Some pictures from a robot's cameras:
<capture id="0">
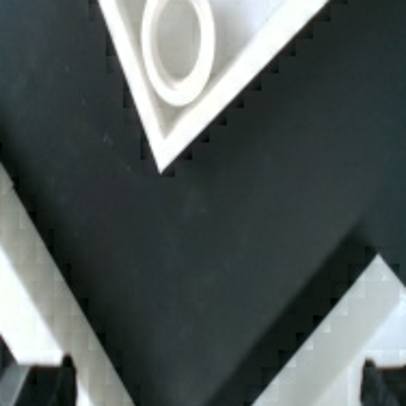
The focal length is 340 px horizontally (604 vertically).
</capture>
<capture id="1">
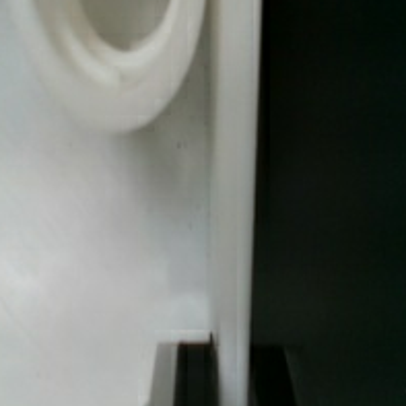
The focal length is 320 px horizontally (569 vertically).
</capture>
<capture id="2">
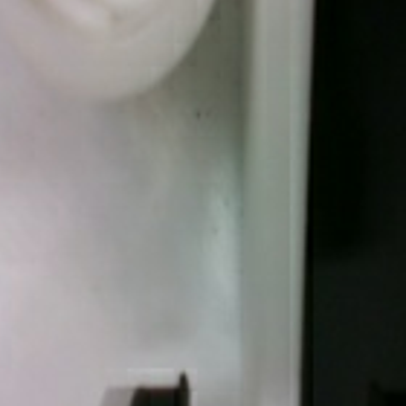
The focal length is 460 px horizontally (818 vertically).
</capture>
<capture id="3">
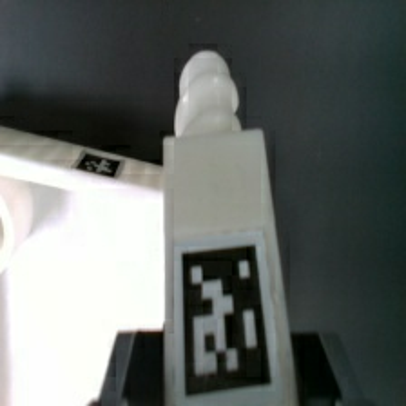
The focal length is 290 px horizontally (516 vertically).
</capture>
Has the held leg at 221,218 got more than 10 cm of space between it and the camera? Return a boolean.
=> false
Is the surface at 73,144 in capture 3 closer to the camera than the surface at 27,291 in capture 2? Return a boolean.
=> false
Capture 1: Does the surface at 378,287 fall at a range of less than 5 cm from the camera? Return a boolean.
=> false
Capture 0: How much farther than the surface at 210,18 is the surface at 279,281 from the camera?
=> 5.2 cm
